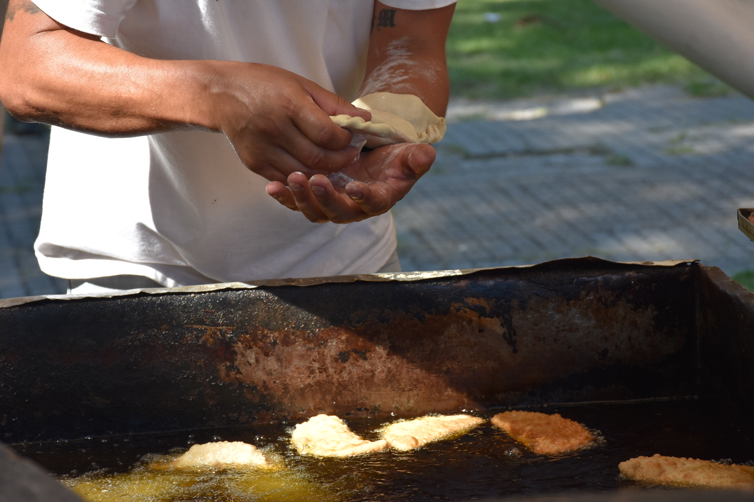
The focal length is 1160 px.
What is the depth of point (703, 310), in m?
1.185
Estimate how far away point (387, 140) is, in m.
1.138
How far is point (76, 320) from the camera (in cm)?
115.5
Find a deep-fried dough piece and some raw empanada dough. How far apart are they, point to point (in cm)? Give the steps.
Deep-fried dough piece: pixel (426, 430), depth ≈ 116.3 cm
Raw empanada dough: pixel (393, 120), depth ≈ 115.1 cm
Gap across the image ≈ 31.1 cm
Depth gap = 116.3 - 115.1 = 1.2 cm
Total distance = √(gap across the image² + depth gap²) = √(31.1² + 1.2²) = 31.1 cm
